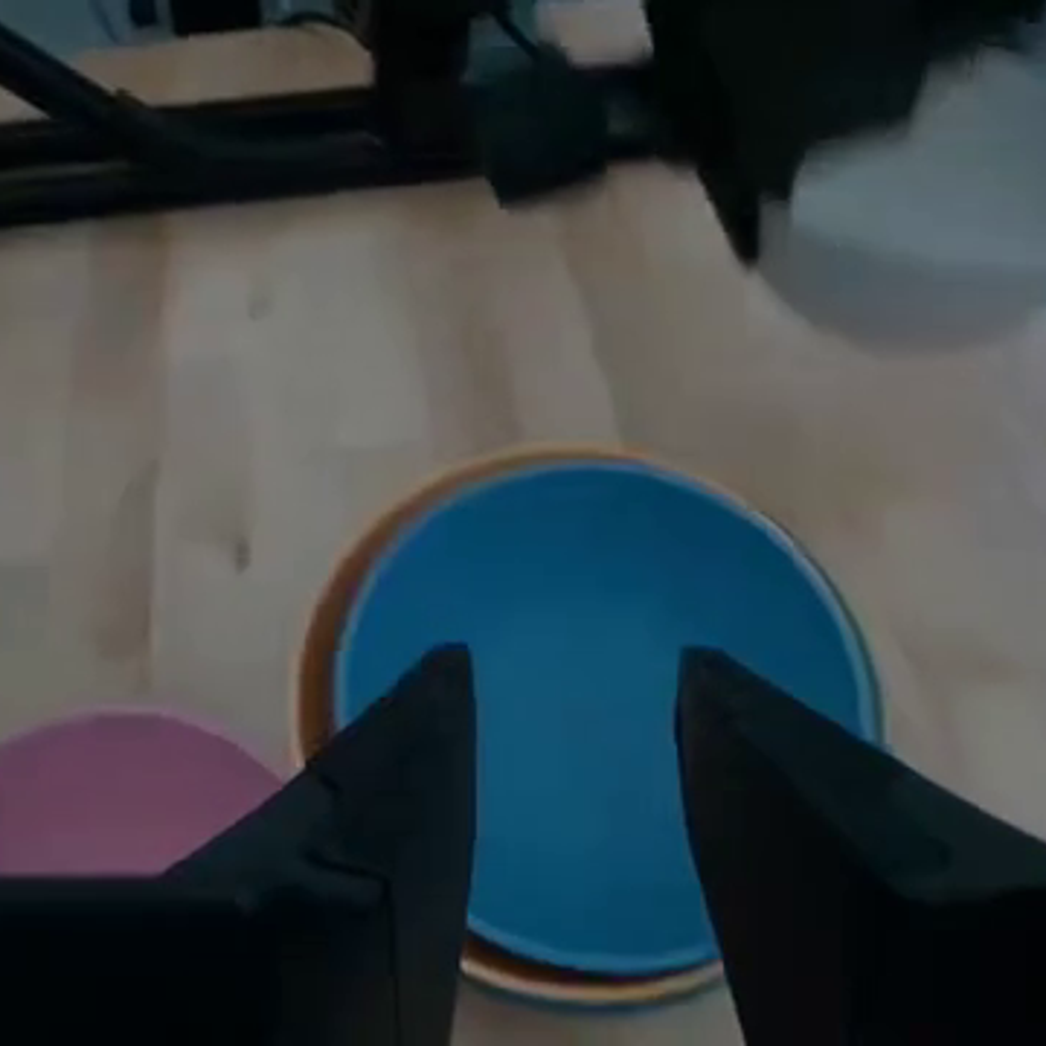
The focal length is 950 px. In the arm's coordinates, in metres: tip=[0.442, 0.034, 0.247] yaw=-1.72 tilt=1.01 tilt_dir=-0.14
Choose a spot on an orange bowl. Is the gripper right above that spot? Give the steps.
Orange bowl: at (498, 969)
Where the gripper would land: (531, 983)
Gap right in the picture ≈ -0.009 m
Gap up in the picture ≈ 0.004 m
Picture right, in the arm's axes = (cos(yaw), sin(yaw)) = (cos(-1.72), sin(-1.72)) = (-0.149, -0.989)
Picture up, in the arm's axes = (-sin(yaw), cos(yaw)) = (0.989, -0.149)
Move = gap right · picture right + gap up · picture up = -0.009 · (-0.149, -0.989) + 0.004 · (0.989, -0.149) = (0.005, 0.008) m
Target = tip + move = (0.442, 0.034) + (0.005, 0.008) = (0.447, 0.042) m
Distance to move = √(0.005² + 0.008²) = 0.009 m
Lined up (within 0.02 m)? 0.009 < 0.02, so yes
